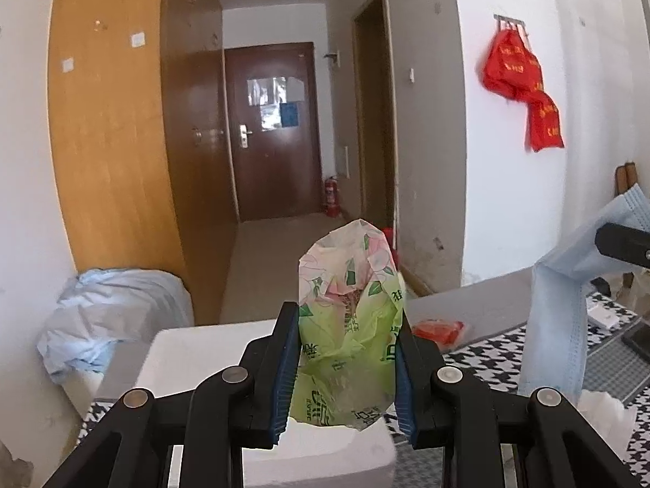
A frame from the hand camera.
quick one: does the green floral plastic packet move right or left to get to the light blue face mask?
right
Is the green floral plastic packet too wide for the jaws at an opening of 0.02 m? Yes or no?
yes
